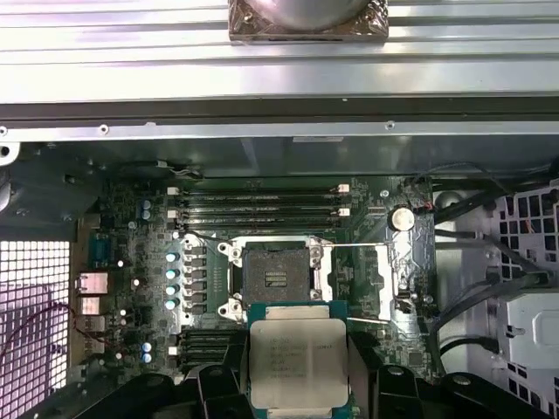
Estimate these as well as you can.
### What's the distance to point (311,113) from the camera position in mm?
166 mm

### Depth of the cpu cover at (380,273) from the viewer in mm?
307 mm

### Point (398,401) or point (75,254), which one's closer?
point (398,401)

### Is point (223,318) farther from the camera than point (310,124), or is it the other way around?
point (223,318)

